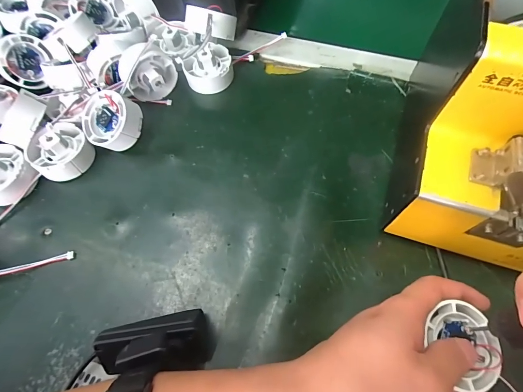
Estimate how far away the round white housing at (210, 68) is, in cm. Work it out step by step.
Opposite edges: (188, 84), (231, 55)
Actual span ≈ 5.8 cm
Span in the image = sqrt((231 - 188)^2 + (84 - 55)^2) = 52 px
Focal length ≈ 310 px
Depth = focal length * actual span / span in the image = 310 * 5.8 / 52 = 34.6 cm
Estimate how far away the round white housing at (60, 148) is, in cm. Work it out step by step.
Opposite edges: (39, 130), (83, 173)
Actual span ≈ 6.0 cm
Span in the image = sqrt((83 - 39)^2 + (173 - 130)^2) = 62 px
Depth = focal length * actual span / span in the image = 310 * 6.0 / 62 = 30.0 cm
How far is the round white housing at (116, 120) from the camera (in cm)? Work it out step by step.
Opposite edges: (81, 117), (143, 117)
Actual span ≈ 6.1 cm
Span in the image = 143 - 81 = 62 px
Depth = focal length * actual span / span in the image = 310 * 6.1 / 62 = 30.5 cm
